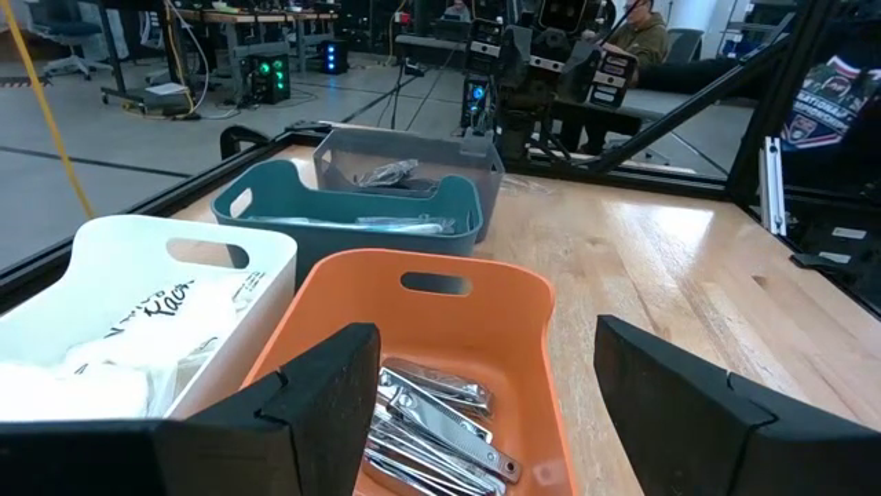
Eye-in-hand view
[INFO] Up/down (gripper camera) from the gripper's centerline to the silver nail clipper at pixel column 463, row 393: down
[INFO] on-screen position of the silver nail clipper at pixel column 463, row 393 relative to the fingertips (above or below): below
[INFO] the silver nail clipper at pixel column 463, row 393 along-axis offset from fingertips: 5.5 inches
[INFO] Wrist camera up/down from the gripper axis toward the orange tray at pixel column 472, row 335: down
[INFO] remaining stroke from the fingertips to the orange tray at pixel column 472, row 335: 6.7 inches
